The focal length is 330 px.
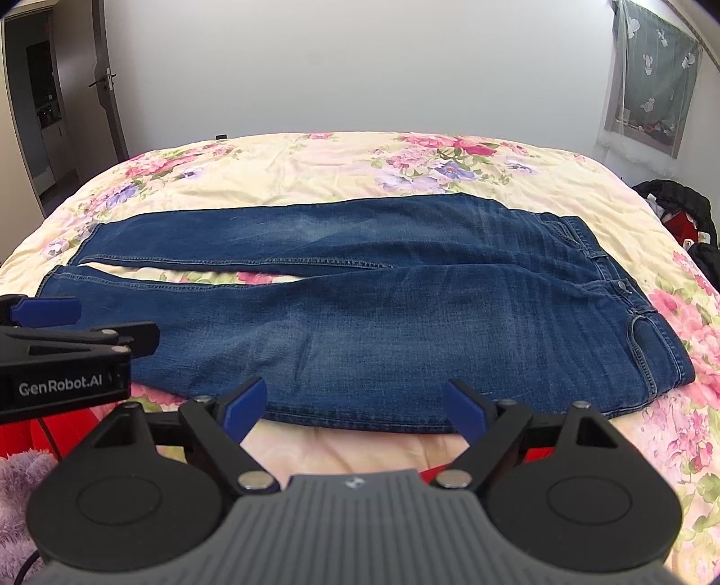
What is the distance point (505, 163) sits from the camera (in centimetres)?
72.0

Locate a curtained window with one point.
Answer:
[653,77]

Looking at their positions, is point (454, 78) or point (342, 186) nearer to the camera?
point (342, 186)

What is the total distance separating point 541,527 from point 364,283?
35.2 centimetres

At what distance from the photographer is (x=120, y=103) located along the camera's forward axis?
5.519ft

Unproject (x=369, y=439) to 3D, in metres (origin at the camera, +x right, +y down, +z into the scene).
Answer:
(0.012, 0.127, 0.295)

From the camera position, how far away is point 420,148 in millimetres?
784

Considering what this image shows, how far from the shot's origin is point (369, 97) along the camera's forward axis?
1.678 meters

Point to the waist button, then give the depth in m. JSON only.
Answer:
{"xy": [623, 285], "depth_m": 0.402}

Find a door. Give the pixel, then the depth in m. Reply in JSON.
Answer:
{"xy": [106, 86], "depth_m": 1.373}

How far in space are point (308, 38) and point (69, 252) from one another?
5.646ft

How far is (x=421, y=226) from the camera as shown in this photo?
1.693ft

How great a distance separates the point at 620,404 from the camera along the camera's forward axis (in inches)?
10.27

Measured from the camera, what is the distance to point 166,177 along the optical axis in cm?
71.6

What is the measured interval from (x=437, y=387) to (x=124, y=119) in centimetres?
272.1

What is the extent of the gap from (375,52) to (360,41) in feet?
0.371

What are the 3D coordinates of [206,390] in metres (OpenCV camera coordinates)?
(-0.149, 0.088, 0.303)

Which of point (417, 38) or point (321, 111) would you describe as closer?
point (417, 38)

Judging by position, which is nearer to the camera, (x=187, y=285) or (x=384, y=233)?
(x=187, y=285)

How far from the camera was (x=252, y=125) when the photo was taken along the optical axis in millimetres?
1859
